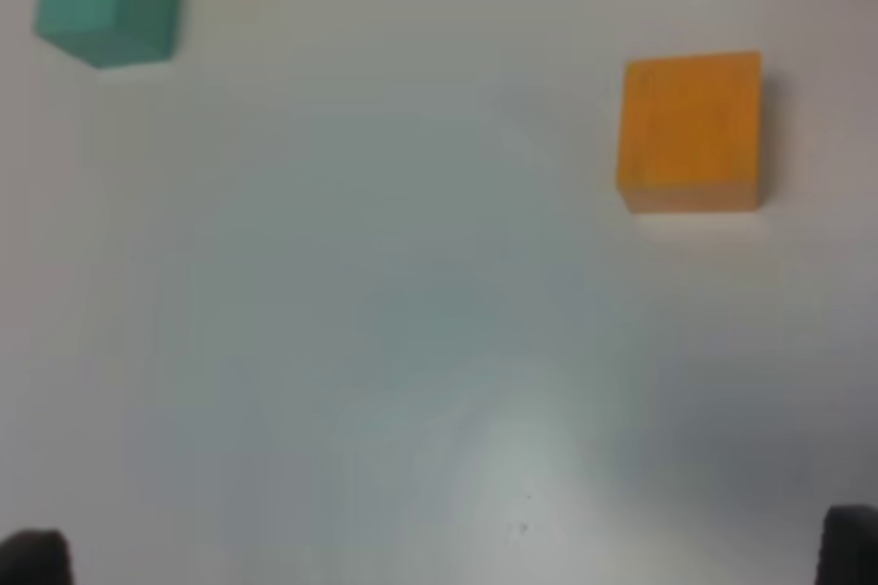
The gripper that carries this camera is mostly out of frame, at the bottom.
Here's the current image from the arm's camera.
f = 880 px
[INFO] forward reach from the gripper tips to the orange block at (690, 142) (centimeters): 17.2
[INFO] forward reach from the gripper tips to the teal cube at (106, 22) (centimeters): 27.1
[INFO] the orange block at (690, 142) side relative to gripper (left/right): right
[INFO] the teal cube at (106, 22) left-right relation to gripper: left
